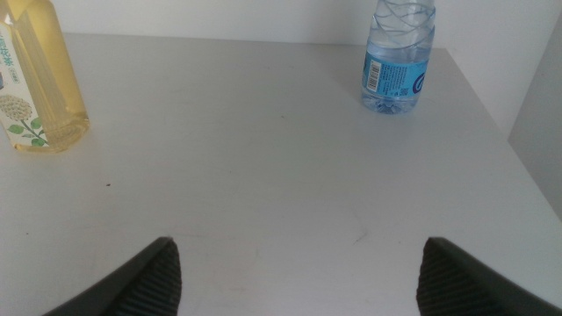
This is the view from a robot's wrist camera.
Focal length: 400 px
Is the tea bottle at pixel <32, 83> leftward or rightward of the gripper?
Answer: Left.
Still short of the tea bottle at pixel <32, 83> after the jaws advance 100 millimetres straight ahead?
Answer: Yes.
